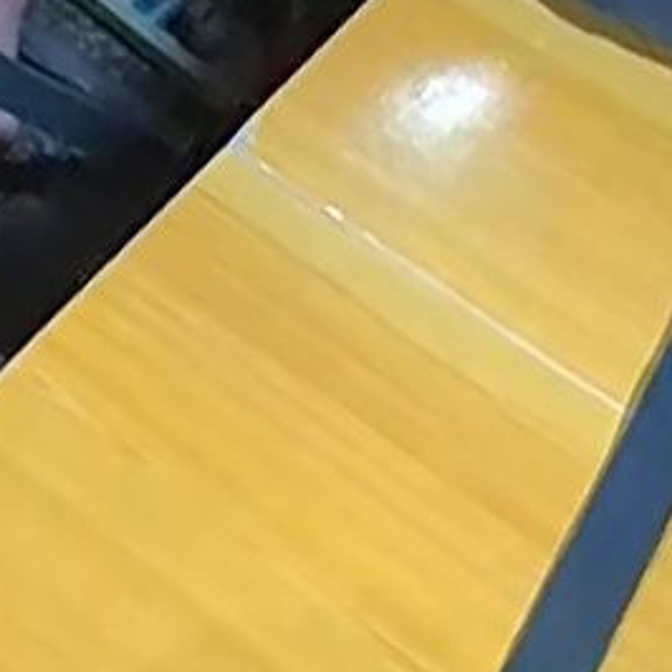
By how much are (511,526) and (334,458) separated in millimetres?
48

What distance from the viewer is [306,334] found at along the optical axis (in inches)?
15.34

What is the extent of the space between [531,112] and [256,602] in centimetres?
16.8

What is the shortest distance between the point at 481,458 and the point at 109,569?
9.5cm

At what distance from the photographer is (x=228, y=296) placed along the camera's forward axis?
39.5cm

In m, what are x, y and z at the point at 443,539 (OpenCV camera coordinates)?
(0.026, 0.050, 0.359)

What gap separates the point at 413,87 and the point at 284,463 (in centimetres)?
12.6

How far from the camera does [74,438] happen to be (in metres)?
0.373

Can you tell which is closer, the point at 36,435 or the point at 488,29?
the point at 36,435

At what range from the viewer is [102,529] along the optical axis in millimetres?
360

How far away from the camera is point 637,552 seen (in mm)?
350

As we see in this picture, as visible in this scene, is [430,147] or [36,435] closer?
[36,435]

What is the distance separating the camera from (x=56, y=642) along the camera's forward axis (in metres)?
0.346

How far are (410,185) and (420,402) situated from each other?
0.073 metres

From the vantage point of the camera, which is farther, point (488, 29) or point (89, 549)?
point (488, 29)

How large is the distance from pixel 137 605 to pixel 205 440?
4.6 centimetres

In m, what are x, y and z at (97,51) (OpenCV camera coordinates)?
(-0.179, -0.213, 1.161)

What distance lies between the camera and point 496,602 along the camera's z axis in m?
0.348

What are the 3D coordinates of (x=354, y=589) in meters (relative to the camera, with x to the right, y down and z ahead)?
(0.004, 0.061, 0.352)

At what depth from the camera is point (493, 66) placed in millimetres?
437

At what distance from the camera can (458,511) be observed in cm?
36.3
